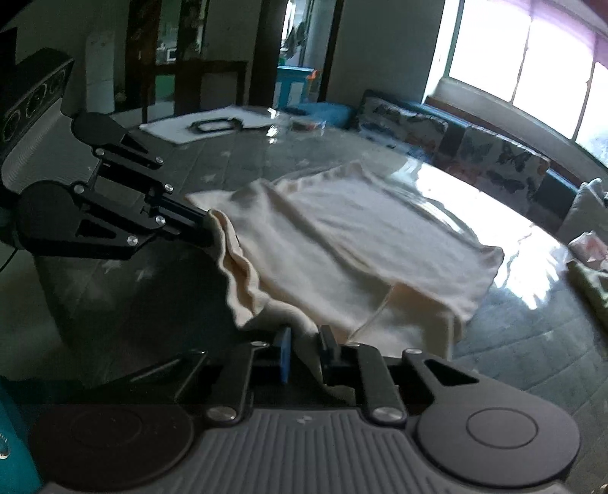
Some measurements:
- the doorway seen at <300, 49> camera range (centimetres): 322.9
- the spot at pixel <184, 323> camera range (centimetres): 19.1
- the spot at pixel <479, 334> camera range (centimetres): 22.2
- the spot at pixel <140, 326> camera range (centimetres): 18.1
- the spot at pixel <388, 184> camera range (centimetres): 43.7
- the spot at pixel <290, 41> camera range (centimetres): 303.3
